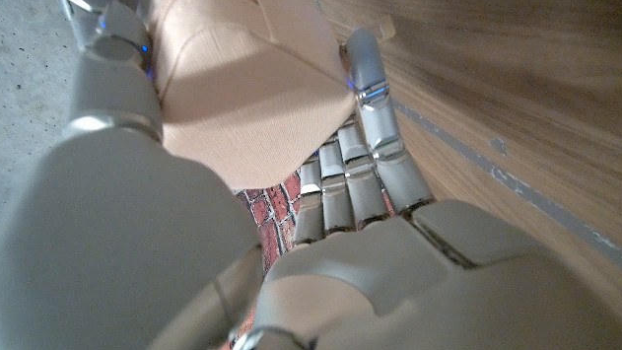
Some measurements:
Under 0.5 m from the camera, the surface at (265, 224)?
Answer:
No
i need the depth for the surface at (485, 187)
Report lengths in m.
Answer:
Roughly 0.25 m
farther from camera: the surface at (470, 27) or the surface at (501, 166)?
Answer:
The surface at (501, 166)
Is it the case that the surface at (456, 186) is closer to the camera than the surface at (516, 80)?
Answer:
No
